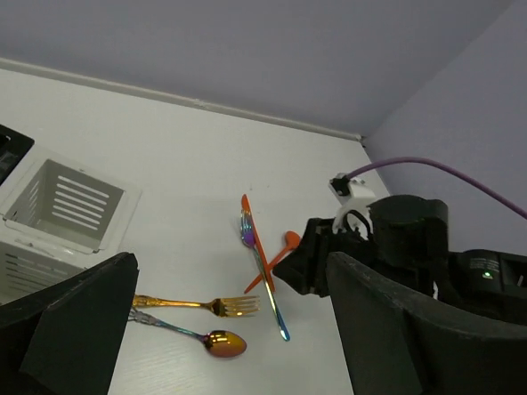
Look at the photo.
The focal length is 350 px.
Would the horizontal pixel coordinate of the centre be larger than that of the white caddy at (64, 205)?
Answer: yes
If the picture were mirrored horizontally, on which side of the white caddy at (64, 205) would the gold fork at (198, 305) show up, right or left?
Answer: left
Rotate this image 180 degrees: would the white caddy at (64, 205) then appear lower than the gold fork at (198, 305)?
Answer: yes
